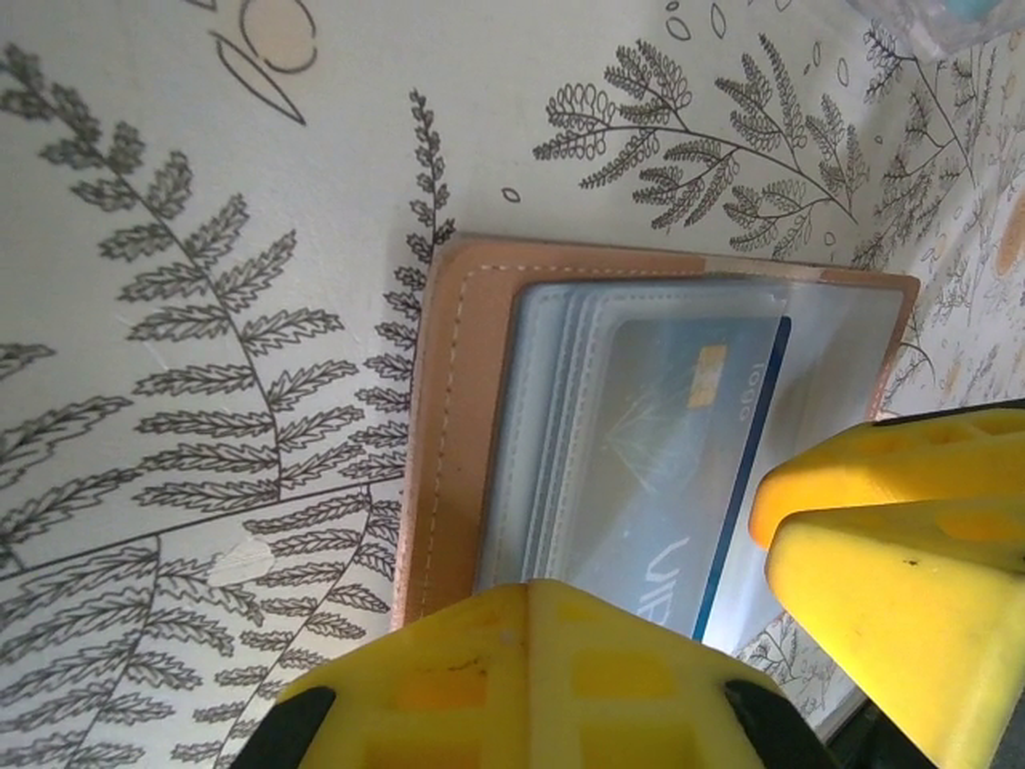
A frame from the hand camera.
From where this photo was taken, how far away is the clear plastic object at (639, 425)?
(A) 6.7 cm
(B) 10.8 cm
(B) 10.8 cm

